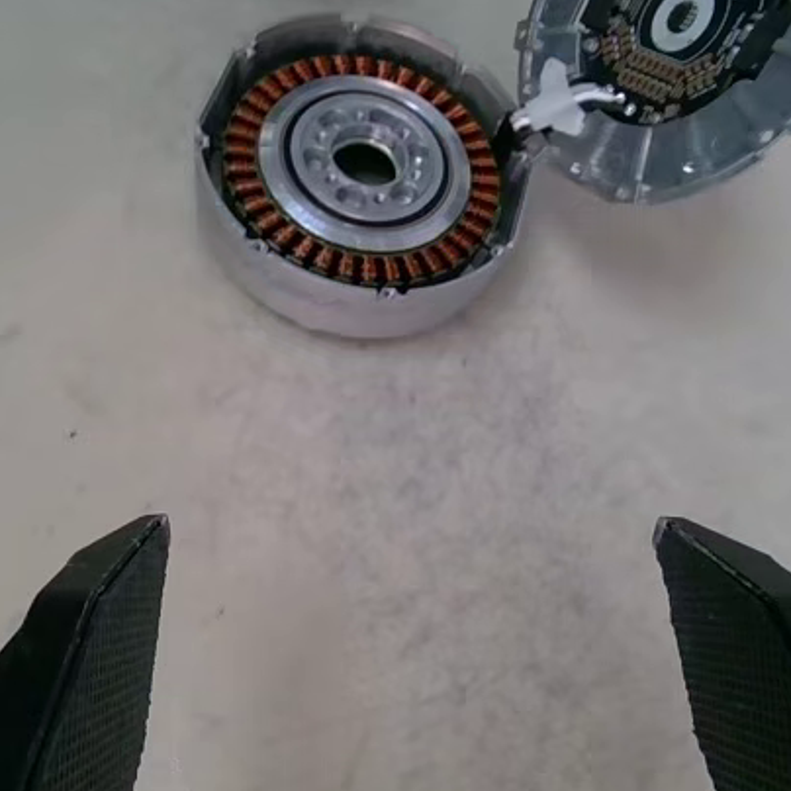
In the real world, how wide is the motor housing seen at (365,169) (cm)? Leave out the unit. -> 8.7
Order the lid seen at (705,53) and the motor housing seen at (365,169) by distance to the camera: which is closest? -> lid
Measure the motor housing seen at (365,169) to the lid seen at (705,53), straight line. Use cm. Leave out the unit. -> 8.5
